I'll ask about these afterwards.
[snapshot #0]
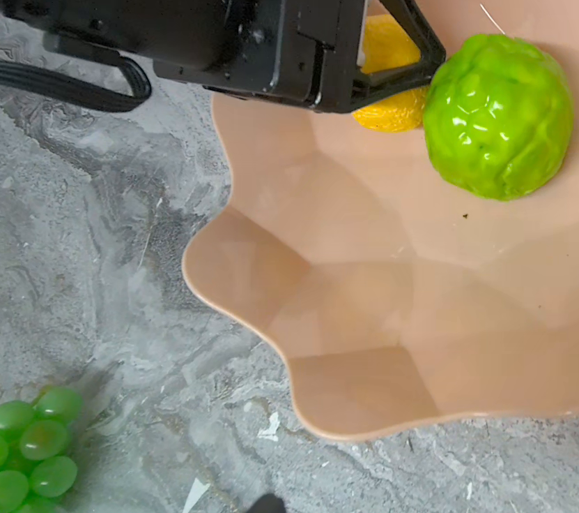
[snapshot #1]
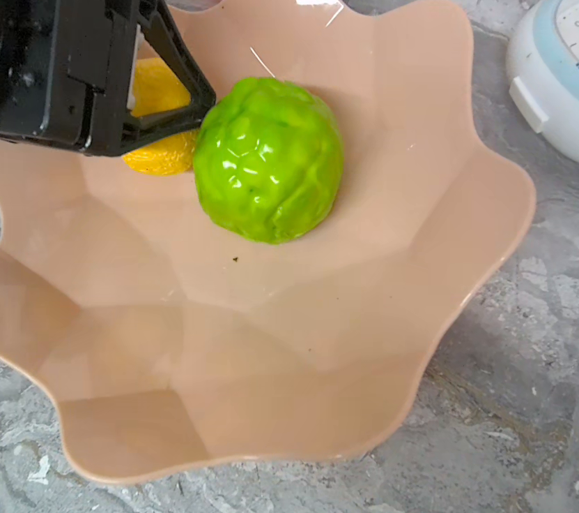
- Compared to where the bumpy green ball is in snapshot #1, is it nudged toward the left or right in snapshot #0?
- Right.
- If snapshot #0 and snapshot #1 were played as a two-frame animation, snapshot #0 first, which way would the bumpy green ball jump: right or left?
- Left.
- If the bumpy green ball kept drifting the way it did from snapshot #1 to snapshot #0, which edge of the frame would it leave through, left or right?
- Right.
